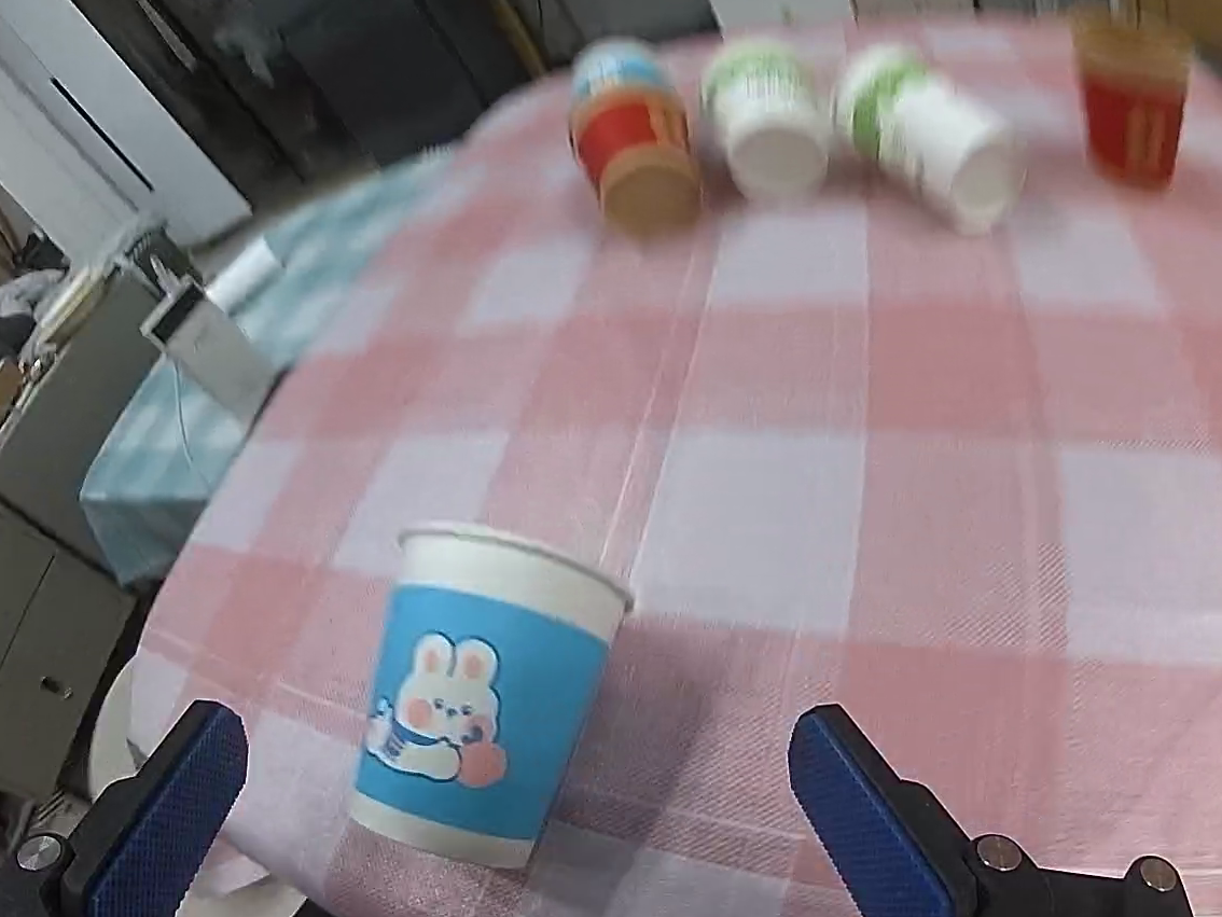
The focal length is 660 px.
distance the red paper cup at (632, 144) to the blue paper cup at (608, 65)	12.8 centimeters
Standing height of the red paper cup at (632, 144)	6.2 centimeters
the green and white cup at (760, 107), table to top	6.4 centimeters
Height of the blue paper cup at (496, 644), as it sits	8.1 centimeters
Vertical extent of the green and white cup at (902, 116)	6.6 centimeters
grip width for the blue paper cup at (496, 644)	5.5 centimeters
